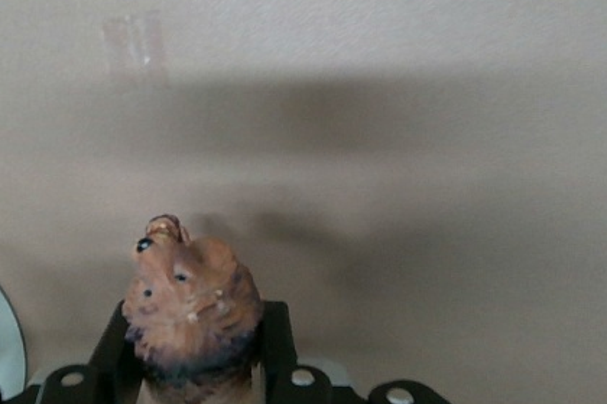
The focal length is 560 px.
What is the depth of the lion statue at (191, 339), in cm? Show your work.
Real span: about 3.1 cm
Opposite edges: (126, 339), (255, 339)
Span in the image = 255 - 126 = 129 px
Depth = focal length * real span / span in the image = 560 * 3.1 / 129 = 13.5 cm
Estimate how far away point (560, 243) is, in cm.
19.6
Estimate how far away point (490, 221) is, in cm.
19.8
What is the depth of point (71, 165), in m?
0.218
